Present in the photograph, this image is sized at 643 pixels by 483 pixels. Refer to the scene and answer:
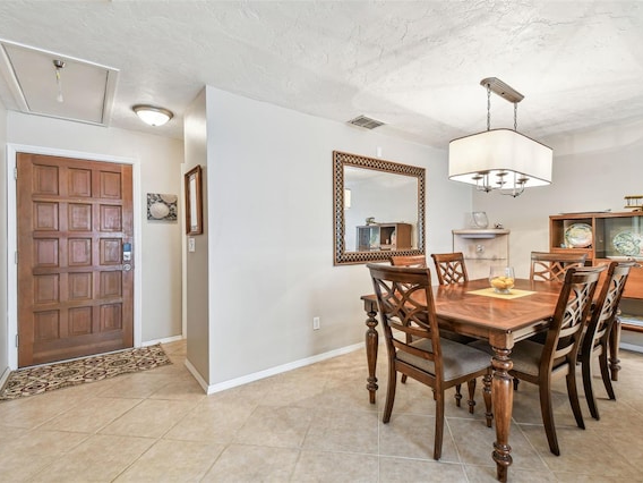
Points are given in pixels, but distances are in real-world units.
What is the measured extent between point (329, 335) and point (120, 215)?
2504 mm

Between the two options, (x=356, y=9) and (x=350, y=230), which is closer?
(x=356, y=9)

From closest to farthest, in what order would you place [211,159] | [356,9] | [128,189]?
[356,9] → [211,159] → [128,189]

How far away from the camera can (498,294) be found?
2.39 metres

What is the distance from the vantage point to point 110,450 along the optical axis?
190cm

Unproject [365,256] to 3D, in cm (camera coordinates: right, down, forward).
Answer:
(47, 16, 352)

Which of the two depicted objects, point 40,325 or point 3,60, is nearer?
point 3,60

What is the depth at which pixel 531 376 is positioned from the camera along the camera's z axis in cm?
179

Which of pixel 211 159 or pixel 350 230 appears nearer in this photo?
pixel 211 159

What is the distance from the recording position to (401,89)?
2.58m

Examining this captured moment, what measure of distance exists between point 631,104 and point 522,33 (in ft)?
6.02

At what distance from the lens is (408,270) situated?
1.73 m

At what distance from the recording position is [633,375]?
8.80 ft

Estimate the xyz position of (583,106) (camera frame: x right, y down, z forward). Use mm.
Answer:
(2313, -1192, 2840)

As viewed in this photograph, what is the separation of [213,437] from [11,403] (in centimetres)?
164

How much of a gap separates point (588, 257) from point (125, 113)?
4.62 m

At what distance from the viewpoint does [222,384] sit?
2604 mm

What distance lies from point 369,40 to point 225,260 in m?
1.82

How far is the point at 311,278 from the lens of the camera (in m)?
3.13

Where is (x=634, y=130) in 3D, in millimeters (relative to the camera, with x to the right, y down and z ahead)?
(3190, -1123, 3263)

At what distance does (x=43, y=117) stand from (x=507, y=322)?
4.08 m

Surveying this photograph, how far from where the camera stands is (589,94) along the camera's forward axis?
2.61m

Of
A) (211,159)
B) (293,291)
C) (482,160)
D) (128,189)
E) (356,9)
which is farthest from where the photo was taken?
(128,189)
